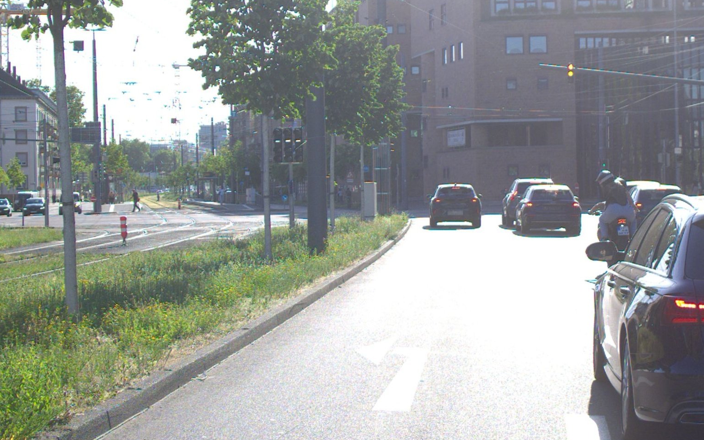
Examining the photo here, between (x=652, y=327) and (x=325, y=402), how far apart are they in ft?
11.8

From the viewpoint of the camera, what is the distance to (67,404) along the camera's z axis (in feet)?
29.2

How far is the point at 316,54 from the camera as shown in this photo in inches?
989

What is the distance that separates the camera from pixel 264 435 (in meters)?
9.67

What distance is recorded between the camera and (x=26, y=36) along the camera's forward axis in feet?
44.5

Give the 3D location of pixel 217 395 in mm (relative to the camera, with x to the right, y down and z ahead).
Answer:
(-971, 1252, 11368)

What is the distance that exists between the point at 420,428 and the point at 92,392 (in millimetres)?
2193

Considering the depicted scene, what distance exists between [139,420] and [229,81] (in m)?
15.4

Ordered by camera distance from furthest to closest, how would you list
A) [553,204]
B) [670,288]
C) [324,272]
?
[553,204] → [324,272] → [670,288]

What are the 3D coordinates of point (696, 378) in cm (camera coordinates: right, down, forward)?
(171, 78, 785)

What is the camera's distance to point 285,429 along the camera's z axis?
388 inches

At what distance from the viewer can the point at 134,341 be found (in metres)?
13.6

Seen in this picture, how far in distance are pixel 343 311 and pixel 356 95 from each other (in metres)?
17.7

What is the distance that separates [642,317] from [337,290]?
39.6ft

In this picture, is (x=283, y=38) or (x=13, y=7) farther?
(x=283, y=38)

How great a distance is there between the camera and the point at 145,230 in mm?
44452

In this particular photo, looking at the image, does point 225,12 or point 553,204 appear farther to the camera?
point 553,204

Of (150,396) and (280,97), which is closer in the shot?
(150,396)

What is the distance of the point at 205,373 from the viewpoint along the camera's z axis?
12.0 metres

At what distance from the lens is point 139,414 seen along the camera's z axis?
391 inches

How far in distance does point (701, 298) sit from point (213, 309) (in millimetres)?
9236

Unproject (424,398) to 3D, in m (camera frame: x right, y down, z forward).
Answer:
(0.52, 1.27, 11.29)

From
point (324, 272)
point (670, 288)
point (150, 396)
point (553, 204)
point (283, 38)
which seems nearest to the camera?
point (670, 288)
